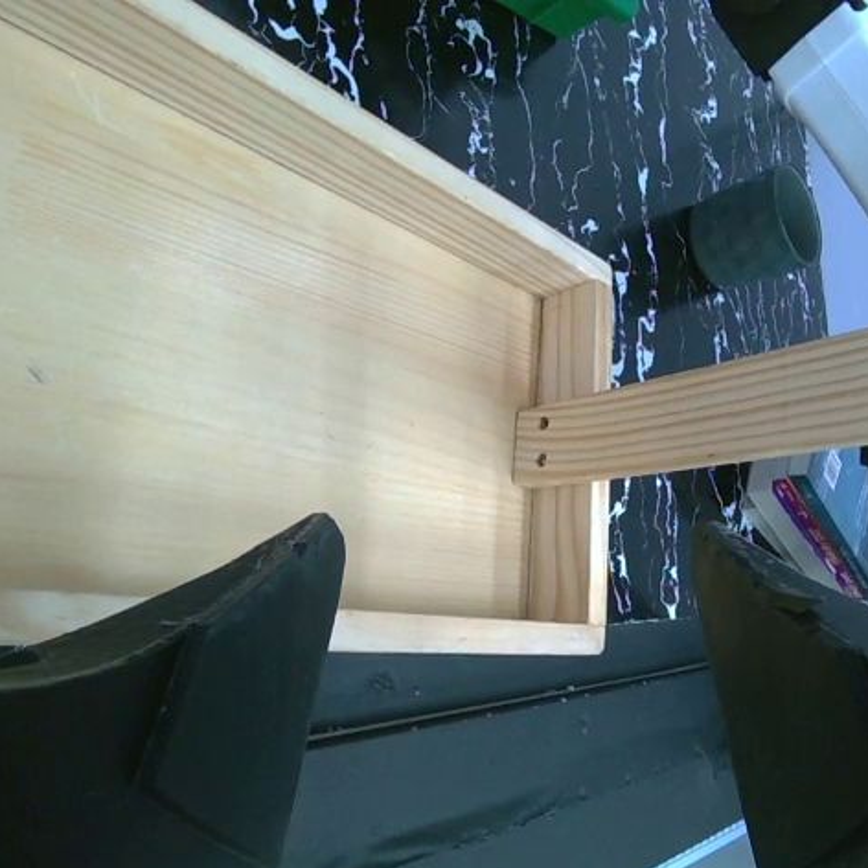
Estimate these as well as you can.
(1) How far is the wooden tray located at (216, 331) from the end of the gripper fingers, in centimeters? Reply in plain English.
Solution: Straight-line range from the fingertips to the wooden tray located at (216, 331): 21.7 cm.
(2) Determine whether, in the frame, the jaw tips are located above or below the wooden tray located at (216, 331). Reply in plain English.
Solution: The jaw tips appear below the wooden tray located at (216, 331) in the frame.
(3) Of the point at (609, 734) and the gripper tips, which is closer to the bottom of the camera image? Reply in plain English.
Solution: The point at (609, 734) is nearer the bottom of the camera image than the gripper tips.
